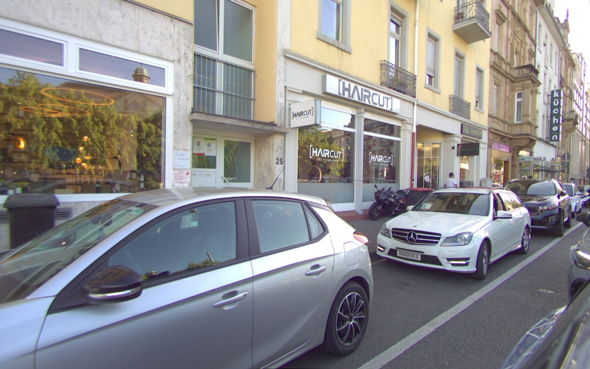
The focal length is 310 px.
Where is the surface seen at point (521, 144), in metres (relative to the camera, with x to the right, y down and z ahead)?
(16.51, -2.51, 21.87)

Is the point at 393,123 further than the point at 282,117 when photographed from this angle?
Yes

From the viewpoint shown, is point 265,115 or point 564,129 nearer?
point 265,115

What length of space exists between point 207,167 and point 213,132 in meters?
0.85

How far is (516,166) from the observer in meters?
22.6

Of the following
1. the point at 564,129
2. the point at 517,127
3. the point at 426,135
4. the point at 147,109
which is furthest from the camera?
the point at 564,129

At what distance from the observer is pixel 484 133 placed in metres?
17.4

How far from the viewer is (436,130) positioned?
15.3 m

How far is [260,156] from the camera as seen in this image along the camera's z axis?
26.8 feet

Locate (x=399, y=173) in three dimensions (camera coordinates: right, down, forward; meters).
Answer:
(4.38, -0.29, 12.25)

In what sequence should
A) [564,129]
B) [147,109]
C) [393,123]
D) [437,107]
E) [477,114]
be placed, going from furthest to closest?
[564,129]
[477,114]
[437,107]
[393,123]
[147,109]

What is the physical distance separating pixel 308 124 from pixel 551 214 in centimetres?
741

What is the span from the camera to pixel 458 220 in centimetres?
510

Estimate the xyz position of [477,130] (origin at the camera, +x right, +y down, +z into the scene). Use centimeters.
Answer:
(1022, -267, 1674)

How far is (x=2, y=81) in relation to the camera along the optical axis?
7.35 m

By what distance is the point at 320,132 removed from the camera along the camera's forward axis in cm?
1622

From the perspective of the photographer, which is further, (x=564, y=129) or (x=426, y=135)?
(x=564, y=129)

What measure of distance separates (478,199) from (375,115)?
17.4ft

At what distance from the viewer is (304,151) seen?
15.4 metres

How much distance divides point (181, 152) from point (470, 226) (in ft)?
17.7

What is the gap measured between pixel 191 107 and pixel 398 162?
345 inches

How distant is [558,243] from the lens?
7680 mm

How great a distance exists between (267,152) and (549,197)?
836cm
